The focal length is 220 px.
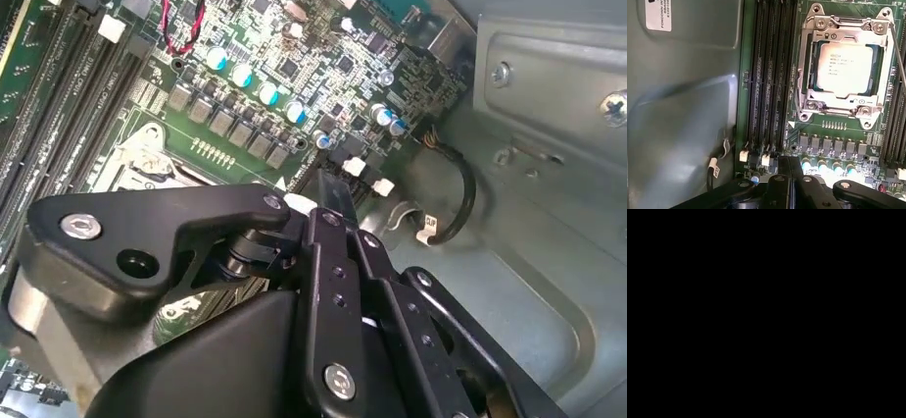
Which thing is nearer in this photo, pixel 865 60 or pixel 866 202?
pixel 866 202

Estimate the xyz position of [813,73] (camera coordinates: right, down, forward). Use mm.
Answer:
(40, -26, 186)

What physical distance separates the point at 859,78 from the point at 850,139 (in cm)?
5.6

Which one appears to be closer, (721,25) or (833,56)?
(721,25)

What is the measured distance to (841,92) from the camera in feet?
0.60

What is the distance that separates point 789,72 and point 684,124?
9.9 centimetres

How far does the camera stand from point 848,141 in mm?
196

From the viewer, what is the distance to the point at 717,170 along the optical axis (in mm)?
180

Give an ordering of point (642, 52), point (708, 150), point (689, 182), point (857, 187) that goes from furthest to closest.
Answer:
point (708, 150) → point (689, 182) → point (857, 187) → point (642, 52)

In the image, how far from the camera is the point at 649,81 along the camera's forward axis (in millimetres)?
93

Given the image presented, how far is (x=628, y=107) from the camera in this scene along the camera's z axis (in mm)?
84

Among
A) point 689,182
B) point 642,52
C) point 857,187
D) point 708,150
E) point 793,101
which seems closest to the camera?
point 642,52

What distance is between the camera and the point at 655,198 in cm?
11.3

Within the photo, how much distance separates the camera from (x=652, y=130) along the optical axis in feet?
0.34

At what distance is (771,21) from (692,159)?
0.13 meters

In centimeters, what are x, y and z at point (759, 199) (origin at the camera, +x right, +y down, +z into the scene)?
(-0.3, 4.5, 10.6)

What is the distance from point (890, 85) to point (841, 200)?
120mm

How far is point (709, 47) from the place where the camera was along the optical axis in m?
0.14

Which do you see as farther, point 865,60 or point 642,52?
point 865,60

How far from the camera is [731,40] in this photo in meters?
0.18

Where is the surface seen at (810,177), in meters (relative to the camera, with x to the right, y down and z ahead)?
(0.023, 0.039, 0.118)

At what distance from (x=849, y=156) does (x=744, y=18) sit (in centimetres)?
15.6

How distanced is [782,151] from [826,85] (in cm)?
7.3
